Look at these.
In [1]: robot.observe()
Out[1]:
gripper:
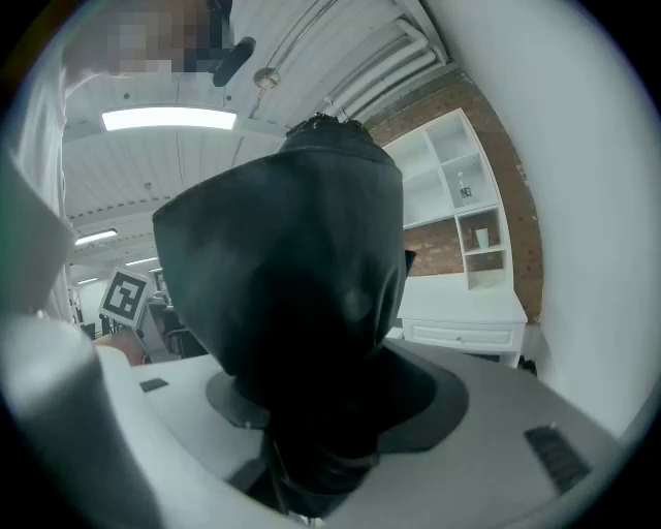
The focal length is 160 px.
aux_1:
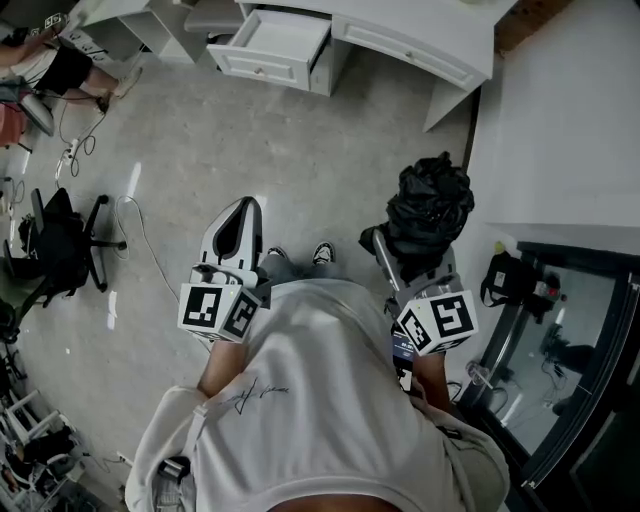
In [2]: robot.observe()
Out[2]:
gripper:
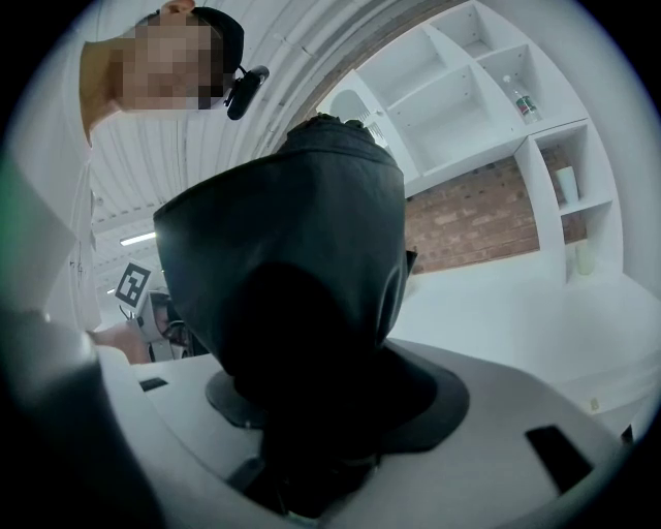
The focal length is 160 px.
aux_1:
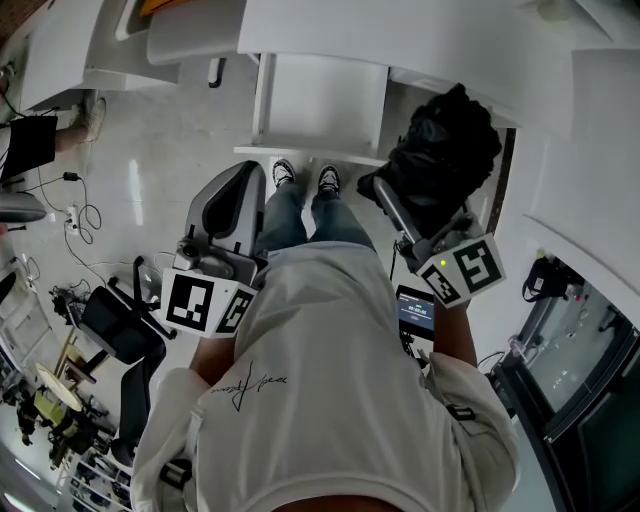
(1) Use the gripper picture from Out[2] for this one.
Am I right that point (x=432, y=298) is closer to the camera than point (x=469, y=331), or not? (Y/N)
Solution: N
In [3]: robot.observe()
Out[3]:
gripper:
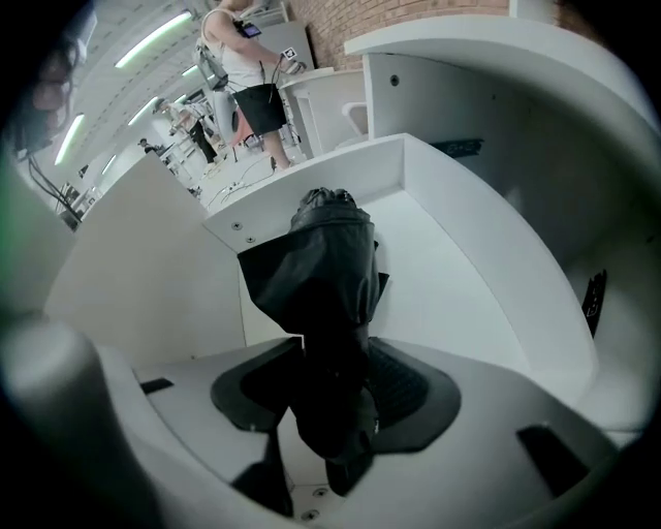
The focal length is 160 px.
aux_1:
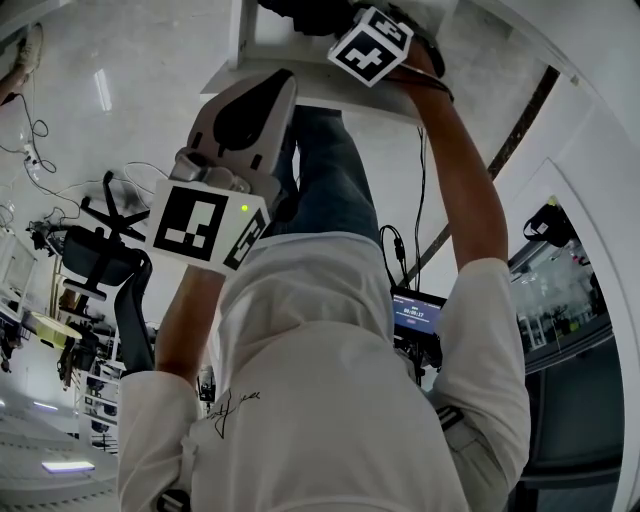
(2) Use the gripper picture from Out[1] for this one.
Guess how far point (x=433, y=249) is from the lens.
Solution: 116.2 centimeters
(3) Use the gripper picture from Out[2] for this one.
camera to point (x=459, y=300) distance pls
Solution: 51.5 centimeters
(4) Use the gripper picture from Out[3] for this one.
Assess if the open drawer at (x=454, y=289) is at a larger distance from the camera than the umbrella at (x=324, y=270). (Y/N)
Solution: Y
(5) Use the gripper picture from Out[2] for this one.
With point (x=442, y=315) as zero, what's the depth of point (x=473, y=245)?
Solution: 12.6 centimeters
